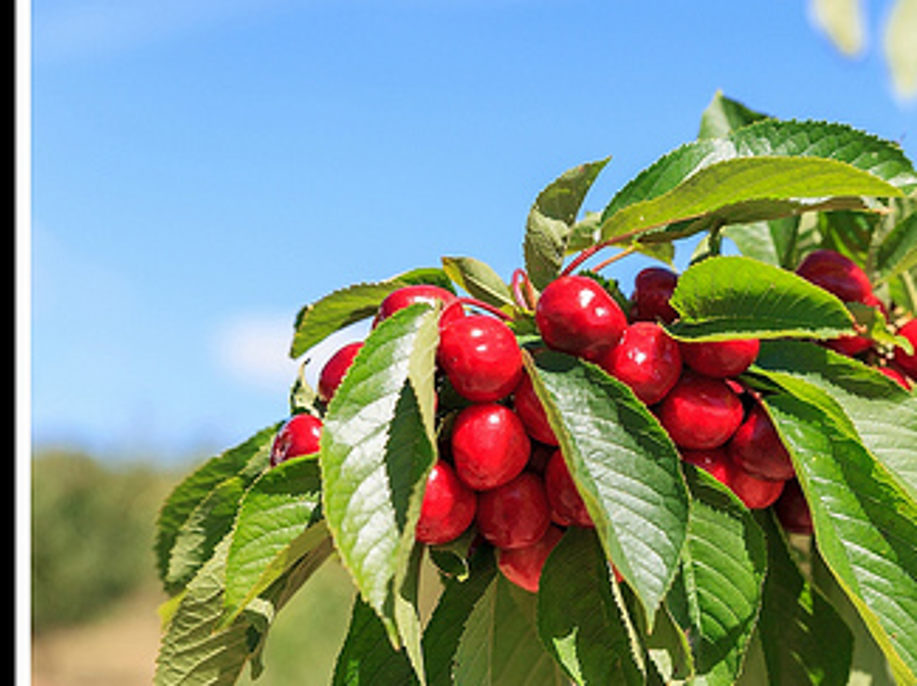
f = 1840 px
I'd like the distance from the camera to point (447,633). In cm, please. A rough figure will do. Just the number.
52
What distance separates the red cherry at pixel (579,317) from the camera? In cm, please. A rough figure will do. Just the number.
49
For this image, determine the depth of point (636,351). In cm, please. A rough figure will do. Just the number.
50
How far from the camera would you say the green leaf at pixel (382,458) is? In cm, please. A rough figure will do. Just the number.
46
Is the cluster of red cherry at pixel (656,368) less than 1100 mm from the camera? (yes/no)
yes
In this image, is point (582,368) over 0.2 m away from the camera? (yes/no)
yes
